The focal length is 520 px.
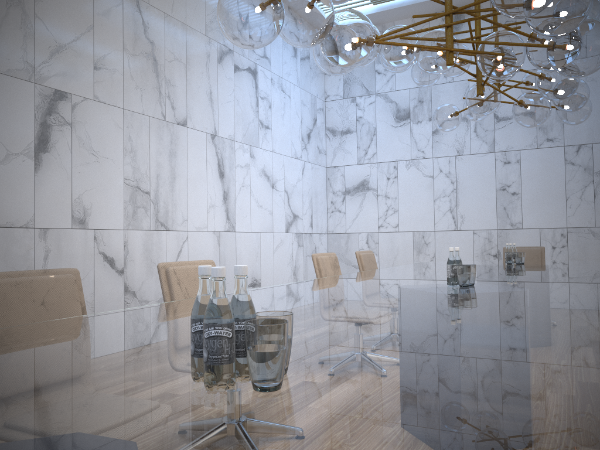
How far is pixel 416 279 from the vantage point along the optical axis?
3.40 metres

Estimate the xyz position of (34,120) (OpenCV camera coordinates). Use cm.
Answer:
(-228, -90, 447)

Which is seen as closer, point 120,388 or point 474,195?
point 120,388

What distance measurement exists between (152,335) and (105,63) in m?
4.44

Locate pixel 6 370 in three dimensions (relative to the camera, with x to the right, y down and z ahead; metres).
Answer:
(-0.61, 0.30, 1.08)

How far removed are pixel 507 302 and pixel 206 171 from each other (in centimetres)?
500

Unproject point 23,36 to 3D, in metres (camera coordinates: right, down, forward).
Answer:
(-2.34, -1.59, 4.39)

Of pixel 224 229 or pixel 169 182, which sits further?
pixel 224 229

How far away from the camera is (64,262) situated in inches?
184

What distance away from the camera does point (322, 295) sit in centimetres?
248

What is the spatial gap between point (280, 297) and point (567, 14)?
177 centimetres

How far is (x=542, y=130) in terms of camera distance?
809 centimetres

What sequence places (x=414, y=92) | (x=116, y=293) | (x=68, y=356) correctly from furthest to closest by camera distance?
(x=414, y=92), (x=116, y=293), (x=68, y=356)

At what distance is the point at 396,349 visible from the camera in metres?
1.22

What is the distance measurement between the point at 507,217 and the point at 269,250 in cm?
383

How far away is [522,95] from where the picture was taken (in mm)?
4073

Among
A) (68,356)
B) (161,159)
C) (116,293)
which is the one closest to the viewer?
(68,356)

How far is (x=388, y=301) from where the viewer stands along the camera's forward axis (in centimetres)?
219

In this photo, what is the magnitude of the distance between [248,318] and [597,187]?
8.17m

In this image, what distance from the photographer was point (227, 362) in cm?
89

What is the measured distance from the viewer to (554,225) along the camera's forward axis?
7.98 metres

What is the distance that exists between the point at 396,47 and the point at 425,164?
222 inches

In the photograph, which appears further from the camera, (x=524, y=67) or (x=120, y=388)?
(x=524, y=67)
